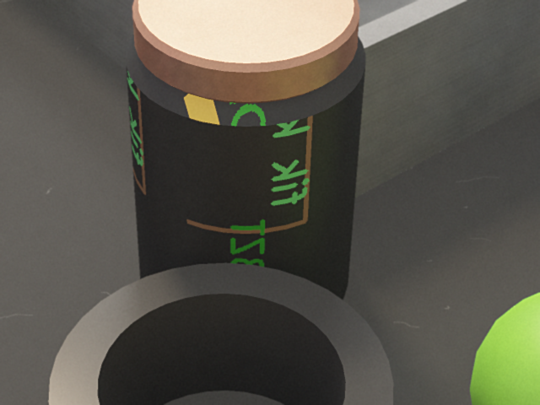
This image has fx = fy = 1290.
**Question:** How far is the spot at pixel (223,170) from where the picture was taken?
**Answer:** 40.9 centimeters

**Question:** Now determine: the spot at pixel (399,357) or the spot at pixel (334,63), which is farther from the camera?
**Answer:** the spot at pixel (399,357)

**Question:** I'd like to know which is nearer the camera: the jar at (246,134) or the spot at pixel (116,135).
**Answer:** the jar at (246,134)

